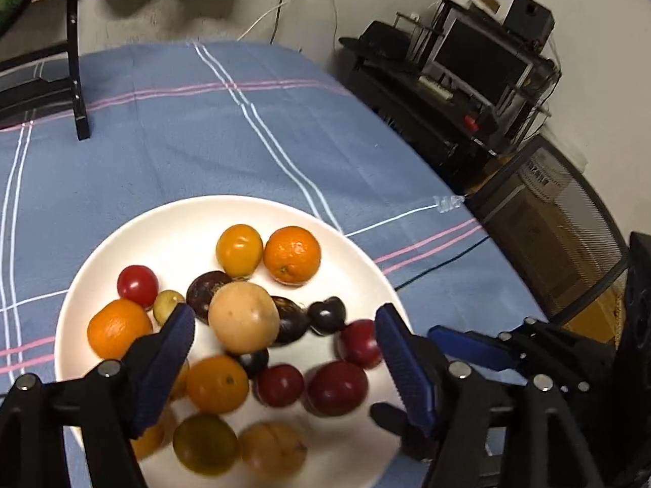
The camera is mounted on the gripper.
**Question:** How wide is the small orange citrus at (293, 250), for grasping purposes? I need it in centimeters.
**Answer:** Approximately 4.4 centimeters.

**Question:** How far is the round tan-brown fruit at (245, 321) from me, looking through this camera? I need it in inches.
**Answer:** Depth: 6.7 inches.

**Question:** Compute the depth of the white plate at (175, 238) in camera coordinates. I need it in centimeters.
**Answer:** Its depth is about 24.0 centimeters.

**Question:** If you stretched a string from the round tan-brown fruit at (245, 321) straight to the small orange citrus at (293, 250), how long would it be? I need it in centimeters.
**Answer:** I'd say 7.5 centimeters.

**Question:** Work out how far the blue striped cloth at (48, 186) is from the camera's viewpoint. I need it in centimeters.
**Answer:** The blue striped cloth at (48, 186) sits about 25.8 centimeters away.

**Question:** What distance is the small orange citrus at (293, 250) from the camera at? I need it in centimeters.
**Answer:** 23.0 centimeters from the camera.

